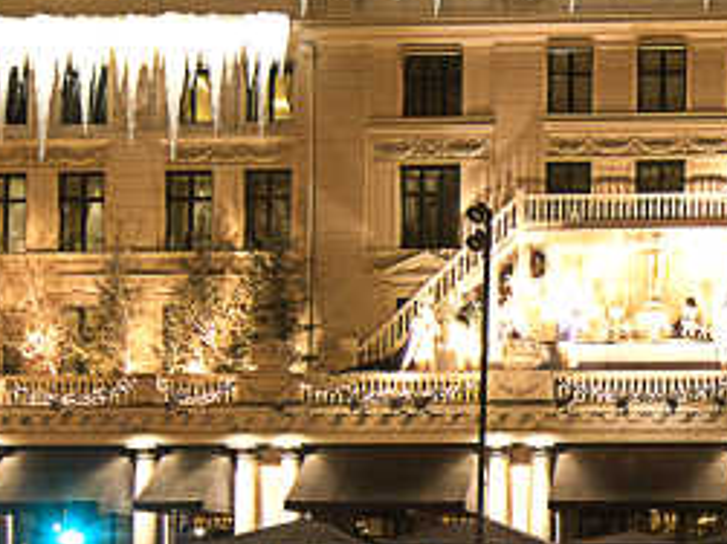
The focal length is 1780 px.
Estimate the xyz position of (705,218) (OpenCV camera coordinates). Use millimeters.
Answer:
(9070, -1450, 46751)

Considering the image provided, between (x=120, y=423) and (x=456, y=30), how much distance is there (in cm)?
1497

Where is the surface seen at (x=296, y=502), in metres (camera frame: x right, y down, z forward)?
(-1.63, 5.80, 45.39)

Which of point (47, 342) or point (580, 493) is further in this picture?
point (47, 342)

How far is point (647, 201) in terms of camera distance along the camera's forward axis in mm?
47289

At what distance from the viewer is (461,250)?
49.5 metres

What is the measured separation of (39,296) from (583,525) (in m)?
18.5

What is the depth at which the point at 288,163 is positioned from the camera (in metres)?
54.3

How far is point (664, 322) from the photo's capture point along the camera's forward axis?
46.1 meters

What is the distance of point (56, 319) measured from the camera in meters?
54.6

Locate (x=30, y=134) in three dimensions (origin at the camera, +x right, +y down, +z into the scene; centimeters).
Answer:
(-994, -415, 5651)

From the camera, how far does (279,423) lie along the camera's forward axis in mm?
46733

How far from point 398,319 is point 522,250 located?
154 inches

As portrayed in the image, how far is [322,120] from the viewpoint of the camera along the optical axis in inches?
2106

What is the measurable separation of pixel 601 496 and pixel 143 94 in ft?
66.9

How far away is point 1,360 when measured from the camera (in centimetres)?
5471

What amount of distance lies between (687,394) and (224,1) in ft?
64.2

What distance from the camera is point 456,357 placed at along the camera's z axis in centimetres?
4798

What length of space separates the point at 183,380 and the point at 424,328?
6453 millimetres

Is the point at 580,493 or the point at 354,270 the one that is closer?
the point at 580,493
